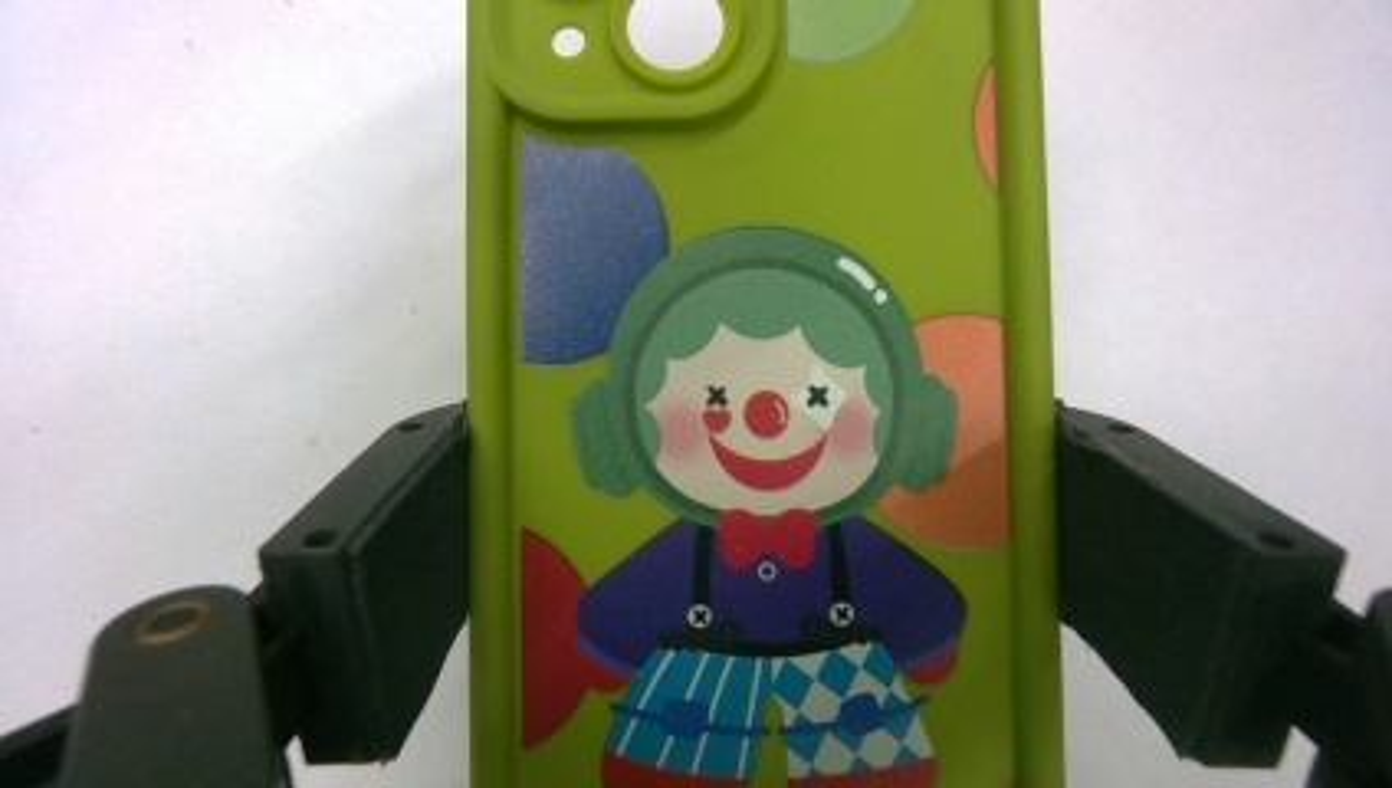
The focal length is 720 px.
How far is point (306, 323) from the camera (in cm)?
15.6
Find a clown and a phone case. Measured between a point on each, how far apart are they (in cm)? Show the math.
Clown: at (776, 618), depth ≈ 8.3 cm
Phone case: at (760, 398), depth ≈ 8.3 cm
Difference across the image ≈ 2.6 cm
Depth difference = 8.3 - 8.3 = 0.0 cm
Total distance = √(difference across the image² + depth difference²) = √(2.6² + 0.0²) = 2.6 cm
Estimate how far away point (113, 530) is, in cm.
14.1
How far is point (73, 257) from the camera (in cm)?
16.0
